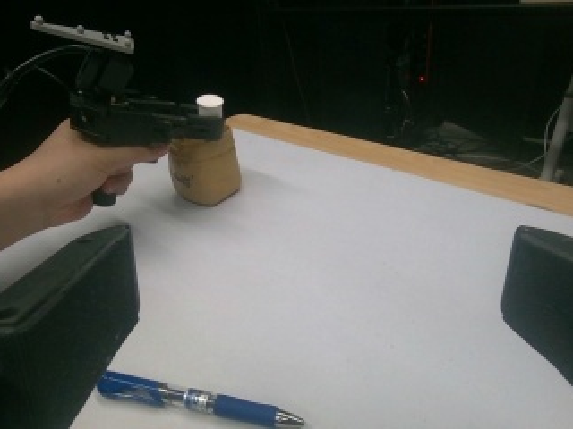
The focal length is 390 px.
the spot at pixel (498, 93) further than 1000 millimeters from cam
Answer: yep
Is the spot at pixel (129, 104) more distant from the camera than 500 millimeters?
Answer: nope
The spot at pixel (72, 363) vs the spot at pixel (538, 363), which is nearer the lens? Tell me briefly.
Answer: The spot at pixel (72, 363) is closest.
